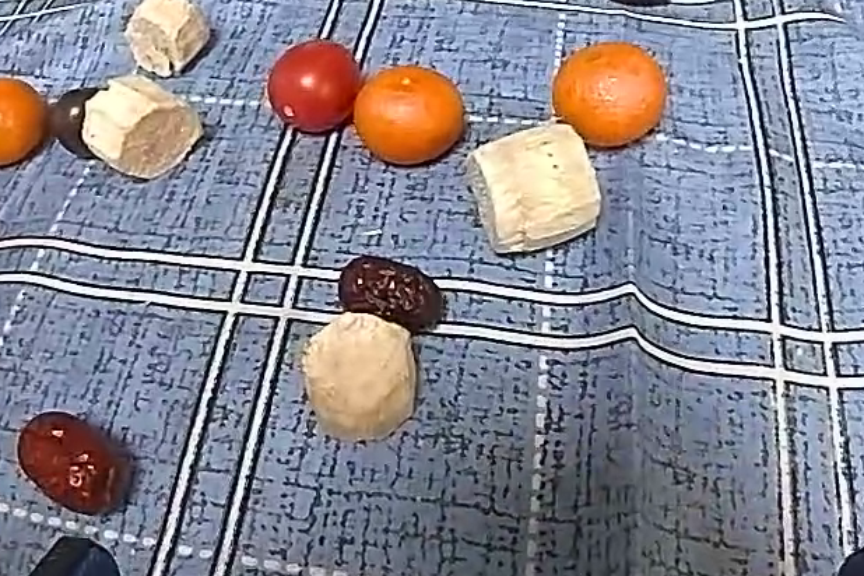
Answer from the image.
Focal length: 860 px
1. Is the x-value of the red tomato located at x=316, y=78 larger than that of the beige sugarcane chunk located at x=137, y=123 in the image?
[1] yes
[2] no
[1]
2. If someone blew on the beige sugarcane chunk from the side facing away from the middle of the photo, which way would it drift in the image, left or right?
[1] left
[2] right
[2]
